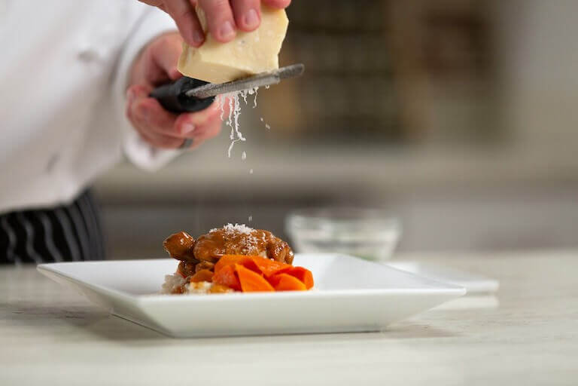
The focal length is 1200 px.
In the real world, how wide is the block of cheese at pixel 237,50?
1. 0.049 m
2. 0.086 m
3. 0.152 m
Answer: 2
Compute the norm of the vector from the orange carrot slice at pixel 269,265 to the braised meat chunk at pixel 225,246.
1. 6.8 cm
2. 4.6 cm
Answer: 2
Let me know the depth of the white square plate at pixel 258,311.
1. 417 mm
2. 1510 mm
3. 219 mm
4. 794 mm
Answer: 4
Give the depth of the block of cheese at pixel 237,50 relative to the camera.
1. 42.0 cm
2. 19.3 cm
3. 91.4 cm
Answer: 3
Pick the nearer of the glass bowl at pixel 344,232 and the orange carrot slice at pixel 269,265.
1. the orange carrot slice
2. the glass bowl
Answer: 1
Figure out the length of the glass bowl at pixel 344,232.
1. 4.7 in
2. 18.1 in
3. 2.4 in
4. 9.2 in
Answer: 1
